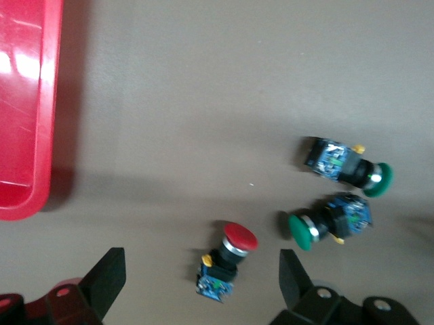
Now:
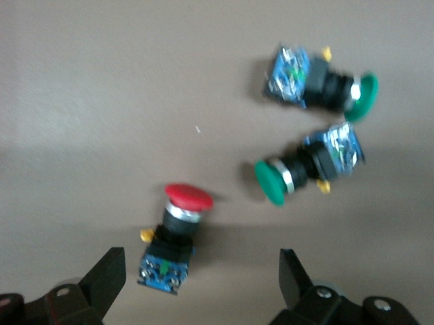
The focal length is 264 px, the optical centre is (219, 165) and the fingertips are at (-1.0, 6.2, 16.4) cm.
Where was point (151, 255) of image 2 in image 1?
[209, 275]
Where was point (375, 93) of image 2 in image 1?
[390, 181]
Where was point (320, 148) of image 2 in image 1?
[341, 214]
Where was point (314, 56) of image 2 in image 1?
[351, 150]
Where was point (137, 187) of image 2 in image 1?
[199, 221]
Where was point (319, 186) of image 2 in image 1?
[335, 239]
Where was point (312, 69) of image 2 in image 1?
[348, 159]
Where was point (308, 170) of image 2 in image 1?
[329, 228]
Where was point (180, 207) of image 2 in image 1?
[233, 244]
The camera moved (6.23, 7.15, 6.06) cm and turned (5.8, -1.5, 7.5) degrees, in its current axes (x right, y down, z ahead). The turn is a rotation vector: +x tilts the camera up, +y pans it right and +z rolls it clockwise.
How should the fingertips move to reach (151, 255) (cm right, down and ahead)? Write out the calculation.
Match in image 1: (209, 275)
Lens distortion: small
With the camera's turn undone = (209, 275) rotated by (-5.8, 1.5, -7.5) degrees = (233, 308)
Parallax in x = 233 − 151 = 82 px
Pixels from centre = 233 − 219 = 14 px
Depth = (focal length × move right − pixels from centre × move ahead) / parallax = (264 × 6.23 − 14 × 6.06) / 82 = (1644.72 − 84.84) / 82 = 1559.88 / 82 = 19.0 cm
Right of the camera = (x − centre x) × depth / focal length = (151 − 219) × 19.0 / 264 = -4.9 cm
Down from the camera = (y − centre y) × depth / focal length = (255 − 165) × 19.0 / 264 = 6.5 cm
Offset = (right, down, depth) − fingertips = (-4.9, 6.5, 19.0) − (-1.0, 6.2, 16.4) = (-3.9, 0.3, 2.6) cm
Between the fingers? no
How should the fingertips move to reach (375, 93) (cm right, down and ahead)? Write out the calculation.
Match in image 1: (390, 181)
Lens distortion: small
With the camera's turn undone = (390, 181) rotated by (-5.8, 1.5, -7.5) degrees = (404, 185)
Parallax in y = 185 − 93 = 92 px
Pixels from centre = 185 − 165 = 20 px
Depth = (focal length × move down − pixels from centre × move ahead) / parallax = (264 × 7.15 − 20 × 6.06) / 92 = (1887.6 − 121.2) / 92 = 1766.4 / 92 = 19.2 cm
Right of the camera ≈ 11.5 cm
Down from the camera ≈ -5.3 cm
Offset = (right, down, depth) − fingertips = (11.5, -5.3, 19.2) − (-1.0, 6.2, 16.4) = (12.5, -11.5, 2.8) cm
Between the fingers? no
